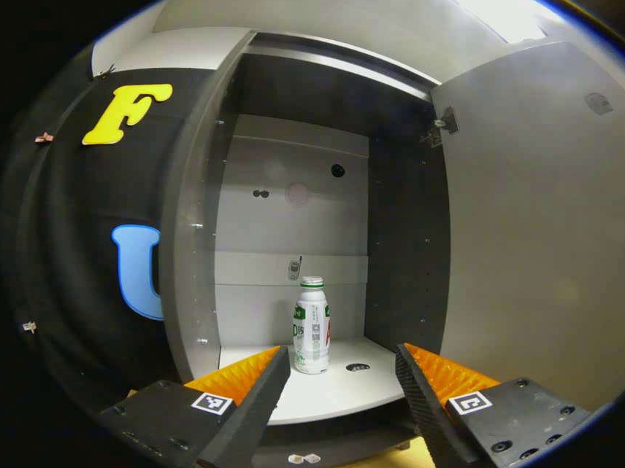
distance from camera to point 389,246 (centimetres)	47
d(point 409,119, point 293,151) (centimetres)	28
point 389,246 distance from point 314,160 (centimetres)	29
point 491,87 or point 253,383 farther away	point 491,87
